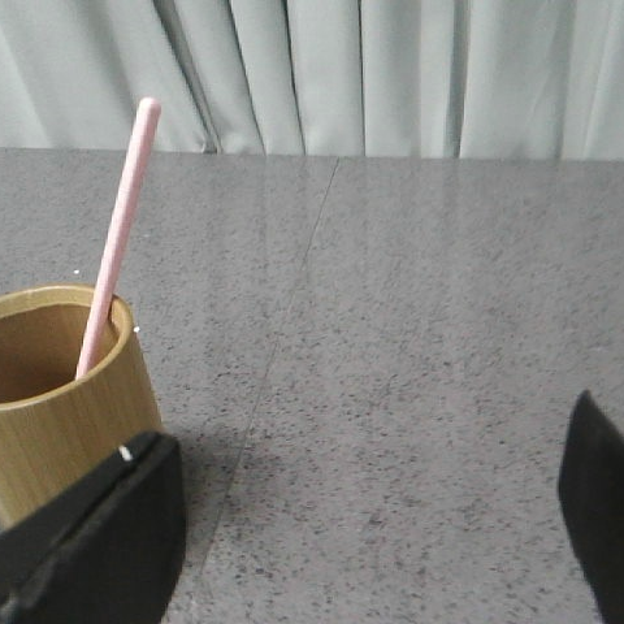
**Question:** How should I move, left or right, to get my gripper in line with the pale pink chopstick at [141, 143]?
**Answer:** Left, I think.

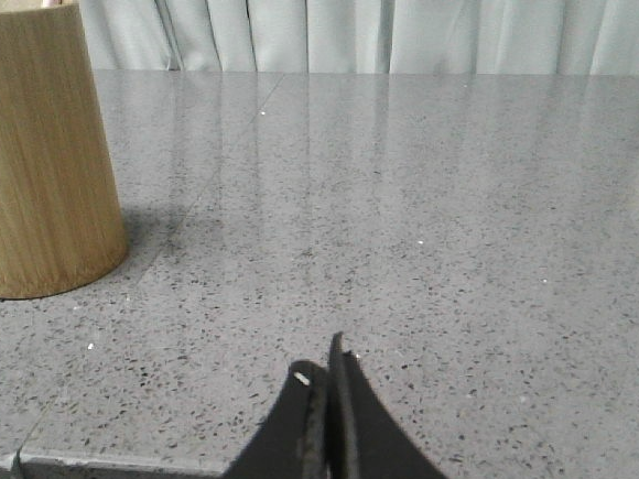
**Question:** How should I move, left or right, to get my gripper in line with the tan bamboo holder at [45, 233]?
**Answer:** Left, I think.

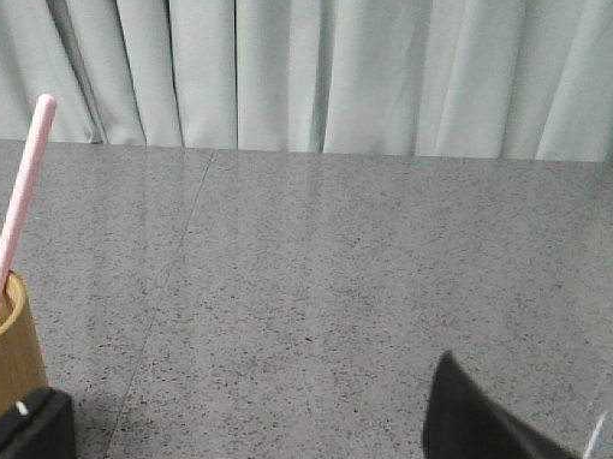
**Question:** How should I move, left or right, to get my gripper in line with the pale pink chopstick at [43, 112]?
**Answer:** Left, I think.

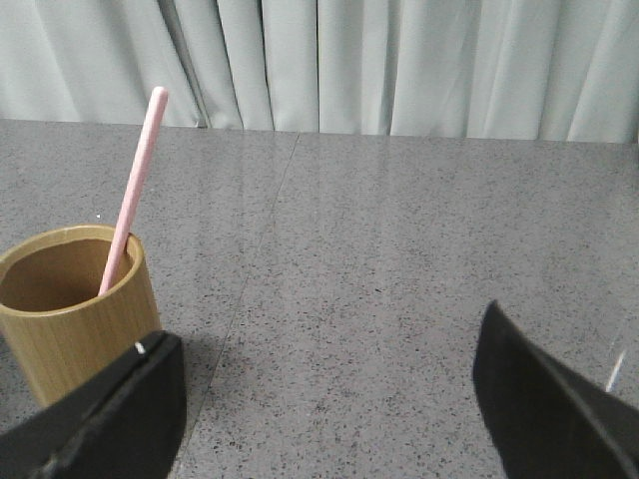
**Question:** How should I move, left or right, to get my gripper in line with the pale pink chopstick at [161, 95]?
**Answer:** Left, I think.

